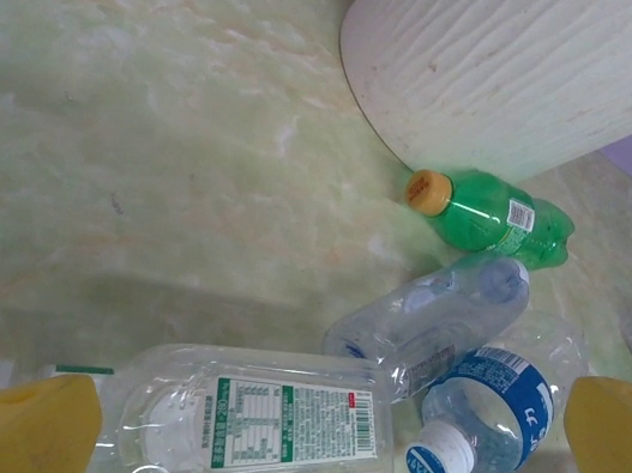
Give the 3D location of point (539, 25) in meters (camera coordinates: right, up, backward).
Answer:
(0.127, 0.121, -0.261)

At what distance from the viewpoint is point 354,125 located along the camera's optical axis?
363mm

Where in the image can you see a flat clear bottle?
(256, 432)

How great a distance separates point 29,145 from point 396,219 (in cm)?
23.5

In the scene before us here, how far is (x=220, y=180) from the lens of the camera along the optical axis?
0.272m

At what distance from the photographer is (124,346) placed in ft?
0.692

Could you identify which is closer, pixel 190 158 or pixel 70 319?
pixel 70 319

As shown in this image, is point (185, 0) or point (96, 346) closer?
point (96, 346)

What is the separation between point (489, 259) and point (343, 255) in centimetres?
10.6

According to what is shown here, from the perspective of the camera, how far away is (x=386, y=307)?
0.822 feet

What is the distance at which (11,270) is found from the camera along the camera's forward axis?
196mm

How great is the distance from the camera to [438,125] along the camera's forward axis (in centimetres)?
33.8

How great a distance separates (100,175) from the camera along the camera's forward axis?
0.232 m

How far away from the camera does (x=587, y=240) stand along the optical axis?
1.745 ft

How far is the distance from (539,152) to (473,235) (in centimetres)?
7.7

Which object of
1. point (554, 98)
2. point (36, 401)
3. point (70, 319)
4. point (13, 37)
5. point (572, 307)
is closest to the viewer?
point (36, 401)

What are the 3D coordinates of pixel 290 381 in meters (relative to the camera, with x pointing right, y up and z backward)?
(-0.010, -0.056, -0.184)

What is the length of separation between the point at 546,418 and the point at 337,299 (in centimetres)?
13.6
